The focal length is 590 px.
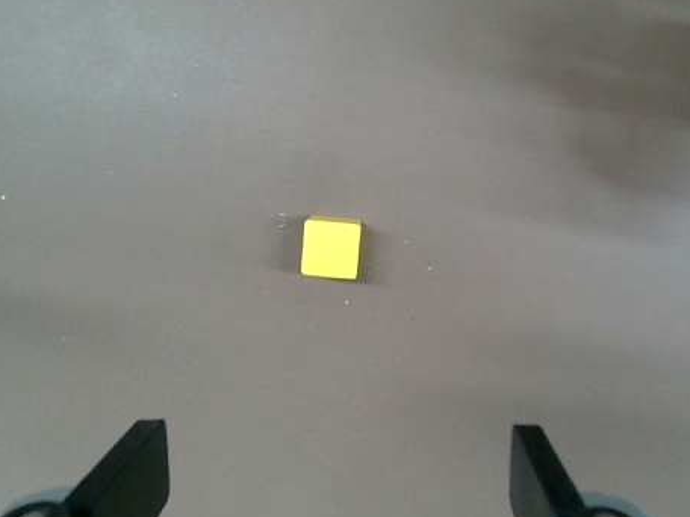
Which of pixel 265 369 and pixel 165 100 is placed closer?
pixel 165 100

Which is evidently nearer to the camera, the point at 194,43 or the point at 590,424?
the point at 194,43

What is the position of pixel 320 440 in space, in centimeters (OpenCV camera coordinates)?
(-2.4, 18.2, 60.0)

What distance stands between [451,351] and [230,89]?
1.084ft

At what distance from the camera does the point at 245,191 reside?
56.4cm

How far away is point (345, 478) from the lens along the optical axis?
23.86 inches

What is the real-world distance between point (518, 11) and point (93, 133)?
0.417 m

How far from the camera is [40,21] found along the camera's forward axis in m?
0.546

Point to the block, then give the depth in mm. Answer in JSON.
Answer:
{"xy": [332, 248], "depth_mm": 519}

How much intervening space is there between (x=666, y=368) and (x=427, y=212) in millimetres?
291

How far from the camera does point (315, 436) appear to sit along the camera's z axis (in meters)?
0.600

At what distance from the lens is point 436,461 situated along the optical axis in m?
0.600

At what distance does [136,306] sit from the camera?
586 mm

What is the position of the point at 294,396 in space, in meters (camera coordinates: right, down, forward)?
(-0.049, 0.137, 0.594)

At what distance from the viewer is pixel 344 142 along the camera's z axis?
21.76 inches

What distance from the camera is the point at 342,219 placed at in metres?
0.557

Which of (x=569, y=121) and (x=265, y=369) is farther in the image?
(x=265, y=369)

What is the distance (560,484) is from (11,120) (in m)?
0.597
